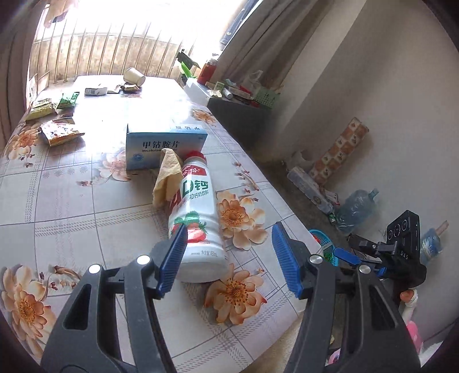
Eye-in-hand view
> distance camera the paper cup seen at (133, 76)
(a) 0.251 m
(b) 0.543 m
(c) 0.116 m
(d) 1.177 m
(b)
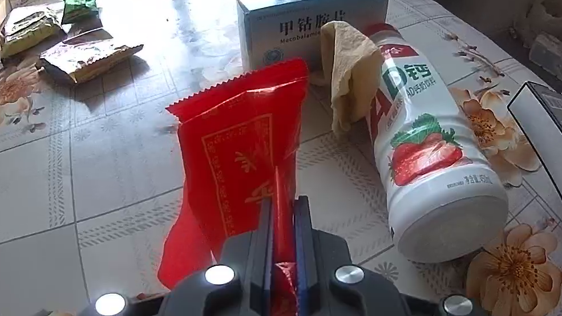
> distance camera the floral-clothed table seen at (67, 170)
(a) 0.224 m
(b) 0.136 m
(a)
